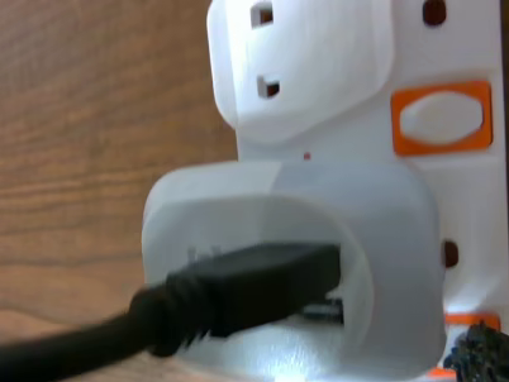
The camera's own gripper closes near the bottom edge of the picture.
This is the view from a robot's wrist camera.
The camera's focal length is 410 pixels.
In the wrist camera frame, the gripper points at the white adapter located at (227,206) by going up.
Laterally, the white adapter located at (227,206) lies away from the gripper tips by 0.1 in left.
